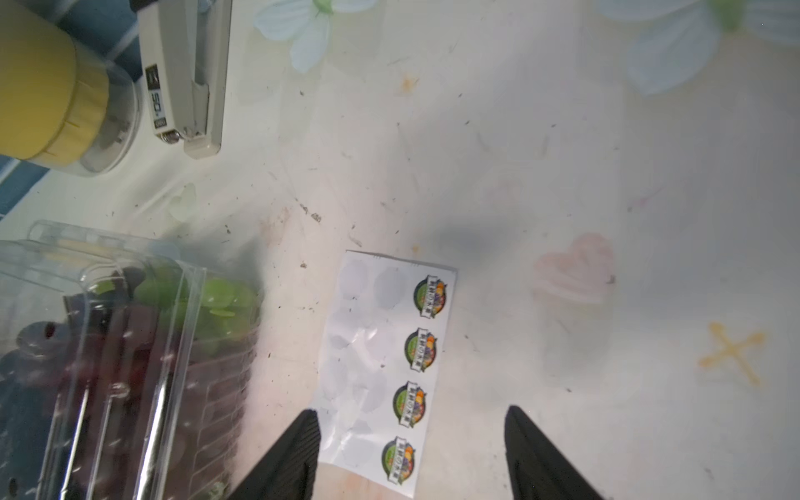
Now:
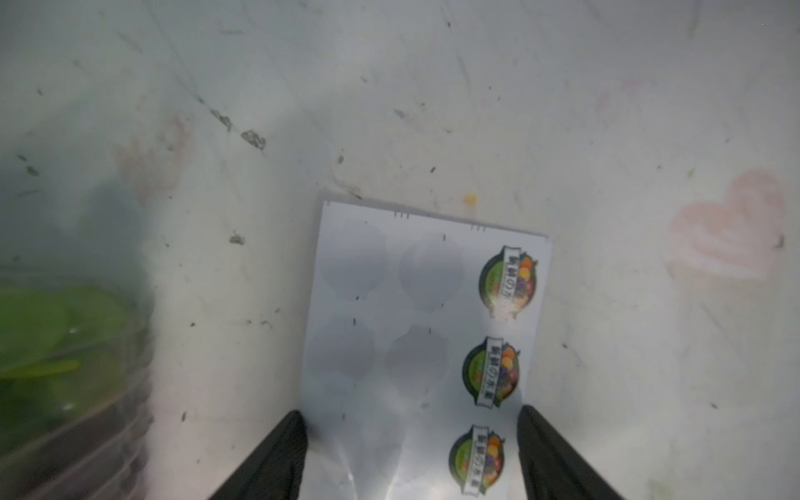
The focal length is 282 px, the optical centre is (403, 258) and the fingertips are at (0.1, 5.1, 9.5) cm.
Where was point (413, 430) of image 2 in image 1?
[375, 380]
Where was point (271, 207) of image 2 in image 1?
[320, 250]
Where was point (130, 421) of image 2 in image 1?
[247, 349]
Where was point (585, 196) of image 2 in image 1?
[476, 247]
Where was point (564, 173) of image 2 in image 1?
[464, 235]
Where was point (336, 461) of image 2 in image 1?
[331, 384]
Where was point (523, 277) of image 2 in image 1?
[438, 293]
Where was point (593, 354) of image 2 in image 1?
[481, 344]
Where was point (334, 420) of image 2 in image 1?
[334, 361]
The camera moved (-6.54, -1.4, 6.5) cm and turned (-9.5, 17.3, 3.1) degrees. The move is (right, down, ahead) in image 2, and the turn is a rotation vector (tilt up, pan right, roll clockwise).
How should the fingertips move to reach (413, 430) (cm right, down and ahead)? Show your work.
In image 1: (375, 380)
Lens distortion: small
Without the rotation = (375, 380) rotated by (9.5, -17.3, -3.1) degrees = (294, 338)
Disparity in x = 294 - 413 = -119 px
Pixels from centre = 294 - 403 = -109 px
Depth = (focal length × move right - pixels from centre × move ahead) / disparity = (282 × (-6.54) - (-109) × 6.5) / (-119) = (-1844.28 - (-708.5)) / (-119) = -1135.78 / (-119) = 9.5 cm
Right of the camera ≈ 0.3 cm
Down from the camera ≈ 5.4 cm
From the fingertips = (right, down, depth) - fingertips = (0.3, 5.4, 9.5) - (0.1, 5.1, 9.5) = (0.2, 0.3, 0.0) cm
Between the fingers? yes
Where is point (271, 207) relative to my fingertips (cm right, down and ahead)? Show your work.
In image 1: (320, 250)
Lens distortion: small
Without the rotation = (320, 250) rotated by (9.5, -17.3, -3.1) degrees = (210, 205)
Disparity in x = 210 - 271 = -61 px
Pixels from centre = 210 - 403 = -193 px
Depth = (focal length × move right - pixels from centre × move ahead) / disparity = (282 × (-6.54) - (-193) × 6.5) / (-61) = (-1844.28 - (-1254.5)) / (-61) = -589.78 / (-61) = 9.7 cm
Right of the camera ≈ -4.6 cm
Down from the camera ≈ -1.6 cm
From the fingertips = (right, down, depth) - fingertips = (-4.6, -1.6, 9.7) - (0.1, 5.1, 9.5) = (-4.7, -6.7, 0.2) cm
Between the fingers? no
